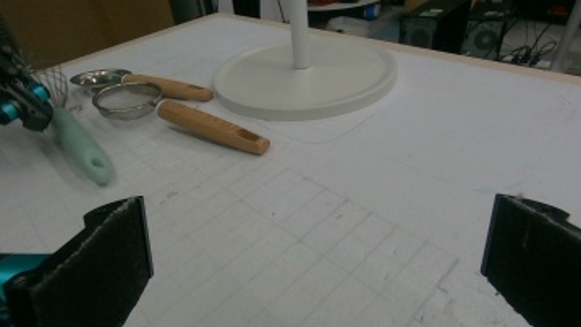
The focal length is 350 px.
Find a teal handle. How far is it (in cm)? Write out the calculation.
Location: (84, 151)
Edges: (68, 156), (91, 138)
Apparent span = sqrt((91 - 68)**2 + (156 - 138)**2) = 29 px
Actual span ~ 2.5 cm
Depth = focal length * actual span / apparent span = 350 * 2.5 / 29 = 30.2 cm
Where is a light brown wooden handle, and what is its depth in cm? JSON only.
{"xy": [207, 125], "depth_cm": 30.9}
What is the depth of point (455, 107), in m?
0.321
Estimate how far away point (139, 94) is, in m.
0.414
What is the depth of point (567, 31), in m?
1.411
